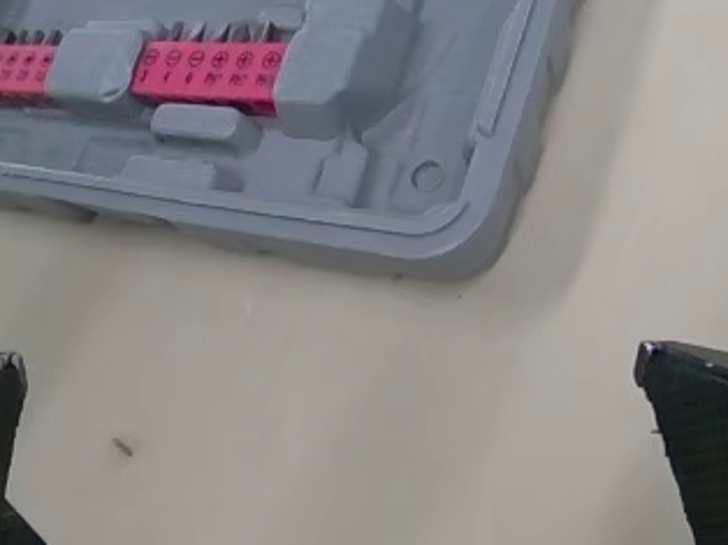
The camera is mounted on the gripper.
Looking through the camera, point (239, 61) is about 23.1 cm away.
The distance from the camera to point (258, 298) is 21.6 cm.
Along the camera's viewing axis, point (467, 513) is 18.0 cm out.
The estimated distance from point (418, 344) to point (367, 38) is 7.4 cm.
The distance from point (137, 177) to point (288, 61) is 4.7 cm.
